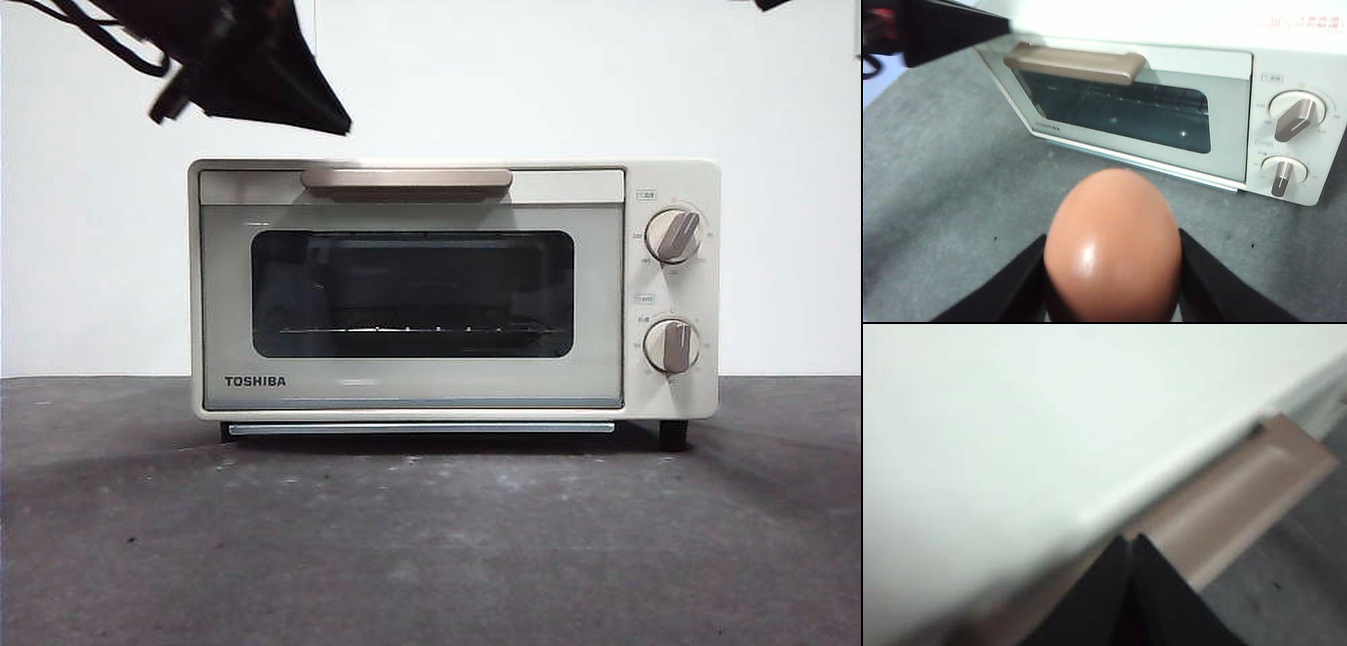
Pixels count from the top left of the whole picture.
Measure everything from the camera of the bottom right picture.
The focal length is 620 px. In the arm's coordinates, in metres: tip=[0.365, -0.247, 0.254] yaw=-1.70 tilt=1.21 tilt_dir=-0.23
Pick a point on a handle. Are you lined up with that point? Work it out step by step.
Handle: pixel (1245, 500)
Going straight down, the gripper lands at: (1115, 601)
Offset right in the picture ≈ 0.041 m
Offset up in the picture ≈ 0.046 m
Picture right, in the arm's axes = (cos(yaw), sin(yaw)) = (cos(-1.70), sin(-1.70)) = (-0.129, -0.992)
Picture up, in the arm's axes = (-sin(yaw), cos(yaw)) = (0.992, -0.129)
Move = offset right * picture right + offset up * picture up = 0.041 * (-0.129, -0.992) + 0.046 * (0.992, -0.129) = (0.040, -0.047) m
New position = tip + move = (0.365, -0.247) + (0.040, -0.047) = (0.405, -0.294) m
Length of the move = sqrt(0.040^2 + (-0.047)^2) = 0.062 m
Lined up (within 0.02 m)? 0.062 >= 0.02, so no
